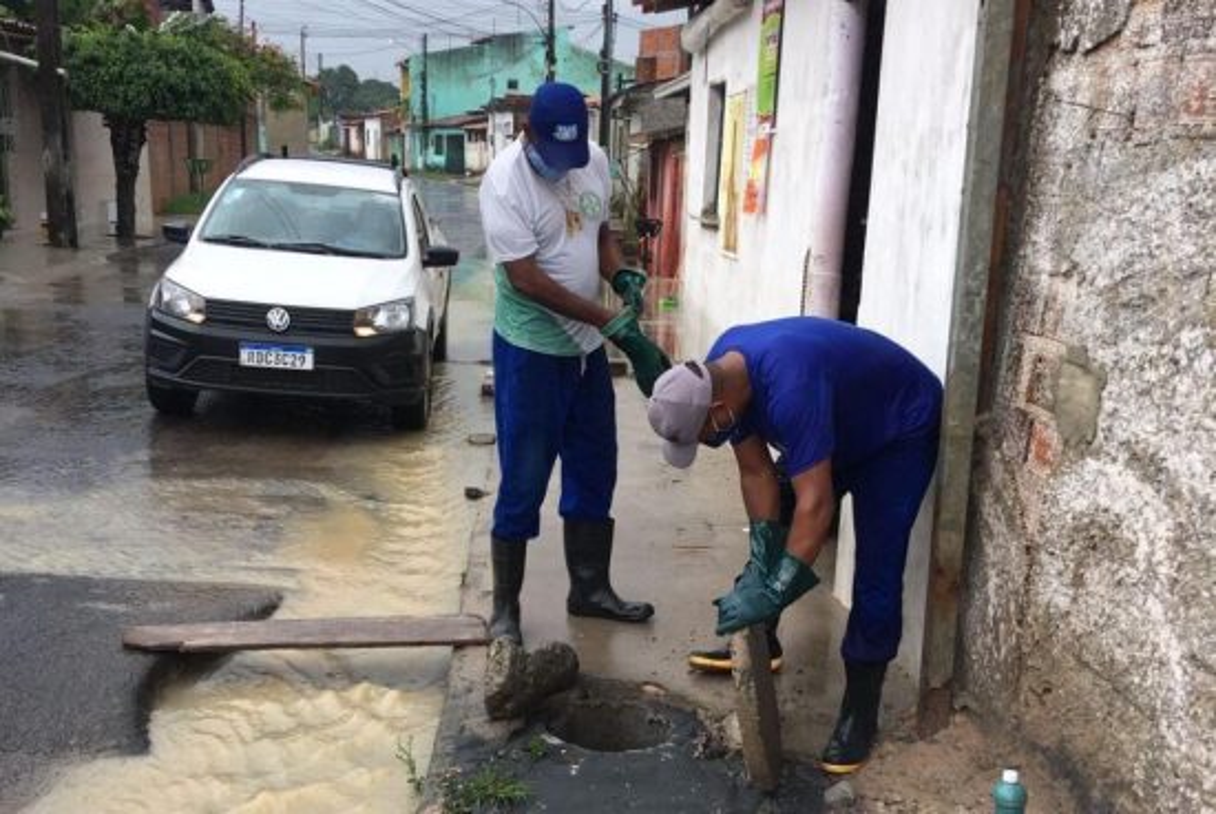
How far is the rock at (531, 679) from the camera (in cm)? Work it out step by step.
Opposite edges: (485, 677), (577, 677)
True size ≈ 27.4 cm
Size in pixels = 577 - 485 = 92 px
Focal length ≈ 1160 px
Depth = focal length × true size / size in pixels = 1160 × 27.4 / 92 = 345.5 cm
